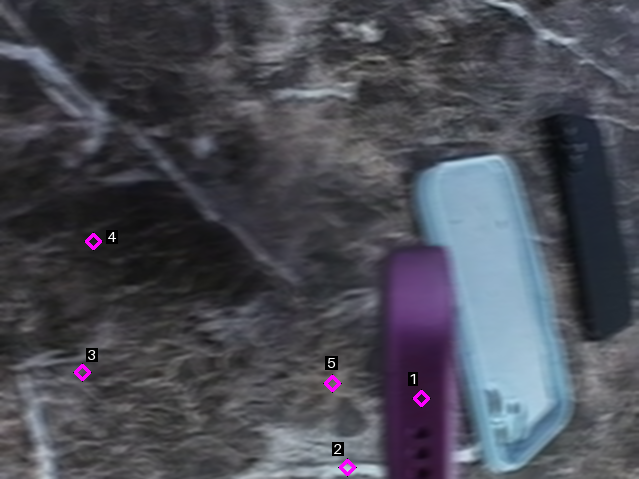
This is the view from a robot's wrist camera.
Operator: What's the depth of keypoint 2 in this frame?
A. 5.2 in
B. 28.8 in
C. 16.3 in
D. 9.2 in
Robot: D.
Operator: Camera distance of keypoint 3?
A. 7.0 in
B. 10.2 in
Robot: A.
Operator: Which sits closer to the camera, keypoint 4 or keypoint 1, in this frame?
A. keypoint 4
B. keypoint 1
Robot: B.
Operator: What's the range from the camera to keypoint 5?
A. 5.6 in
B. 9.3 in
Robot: B.
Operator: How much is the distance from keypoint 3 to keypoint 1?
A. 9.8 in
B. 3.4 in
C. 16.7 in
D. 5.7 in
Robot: D.
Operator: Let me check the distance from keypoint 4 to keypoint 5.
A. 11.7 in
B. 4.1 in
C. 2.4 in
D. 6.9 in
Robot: B.
